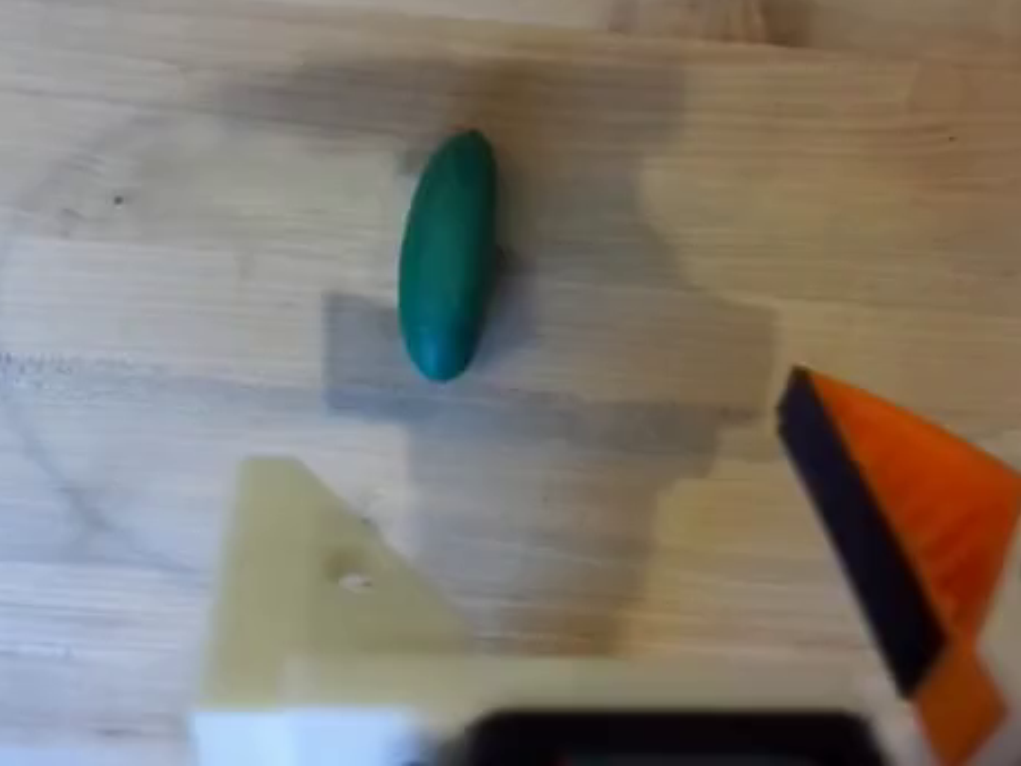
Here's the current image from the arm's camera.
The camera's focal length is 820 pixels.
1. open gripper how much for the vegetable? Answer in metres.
0.035 metres
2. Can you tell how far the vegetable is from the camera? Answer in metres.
That's 0.286 metres.
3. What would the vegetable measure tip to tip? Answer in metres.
Approximately 0.089 metres.
